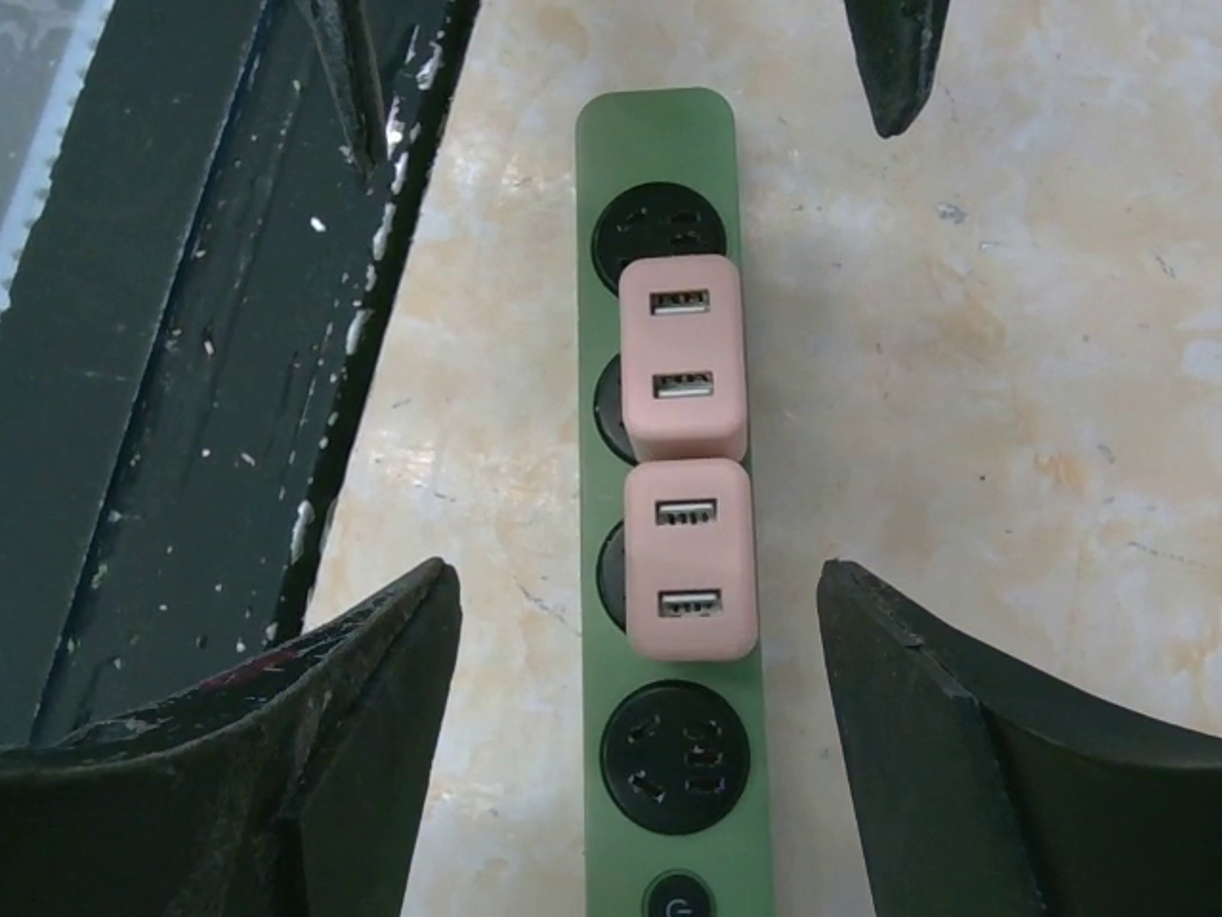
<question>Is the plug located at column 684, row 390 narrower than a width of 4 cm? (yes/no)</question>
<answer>yes</answer>
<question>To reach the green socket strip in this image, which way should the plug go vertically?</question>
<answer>up</answer>
